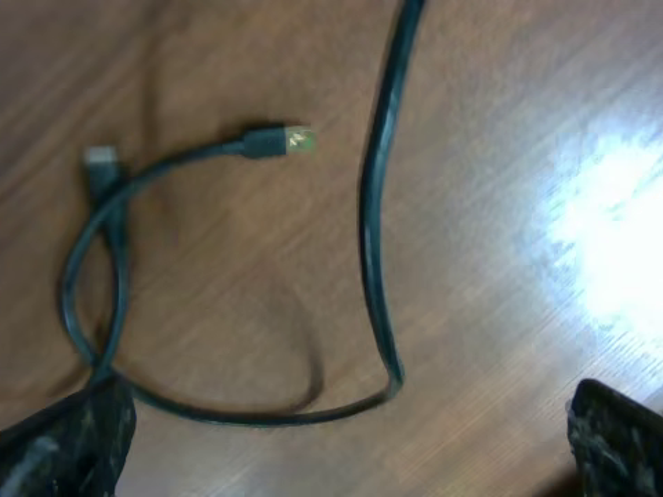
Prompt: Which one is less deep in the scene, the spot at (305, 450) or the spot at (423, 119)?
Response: The spot at (423, 119).

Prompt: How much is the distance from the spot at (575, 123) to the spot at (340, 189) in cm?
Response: 11.7 cm.

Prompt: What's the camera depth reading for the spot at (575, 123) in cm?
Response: 20.8 cm.

